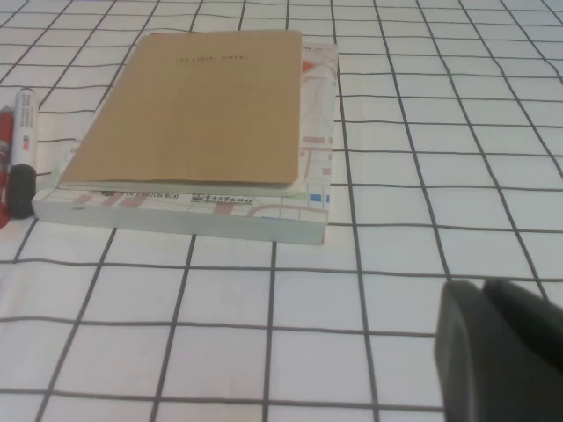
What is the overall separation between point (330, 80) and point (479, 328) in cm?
36.4

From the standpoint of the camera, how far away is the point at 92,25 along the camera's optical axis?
54.3 centimetres

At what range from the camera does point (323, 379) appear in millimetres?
243

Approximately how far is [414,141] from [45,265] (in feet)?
0.856

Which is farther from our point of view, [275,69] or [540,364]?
[275,69]

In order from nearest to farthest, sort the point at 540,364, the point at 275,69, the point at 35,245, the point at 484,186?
the point at 540,364 → the point at 35,245 → the point at 484,186 → the point at 275,69

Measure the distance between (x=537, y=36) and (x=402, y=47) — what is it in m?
0.139

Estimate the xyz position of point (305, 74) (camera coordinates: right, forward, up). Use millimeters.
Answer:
(25, 432, 116)

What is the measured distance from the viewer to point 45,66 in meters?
0.475

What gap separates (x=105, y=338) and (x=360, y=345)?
0.405 ft

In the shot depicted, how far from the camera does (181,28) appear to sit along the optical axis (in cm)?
54.0

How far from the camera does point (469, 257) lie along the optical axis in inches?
11.89

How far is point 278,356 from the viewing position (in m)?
0.252

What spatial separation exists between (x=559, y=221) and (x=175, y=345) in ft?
0.785

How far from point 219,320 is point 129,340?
1.73 inches

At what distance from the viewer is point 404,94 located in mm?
441

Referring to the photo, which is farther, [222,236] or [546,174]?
[546,174]

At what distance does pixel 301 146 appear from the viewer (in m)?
0.354

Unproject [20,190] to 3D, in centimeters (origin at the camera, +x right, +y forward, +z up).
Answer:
(-15.6, 32.9, 1.6)

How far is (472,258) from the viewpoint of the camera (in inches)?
11.87

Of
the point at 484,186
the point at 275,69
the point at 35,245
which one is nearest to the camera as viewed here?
the point at 35,245

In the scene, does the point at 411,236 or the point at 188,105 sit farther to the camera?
the point at 188,105

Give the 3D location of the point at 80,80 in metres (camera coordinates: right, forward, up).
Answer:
(-0.165, 0.456, 0.117)
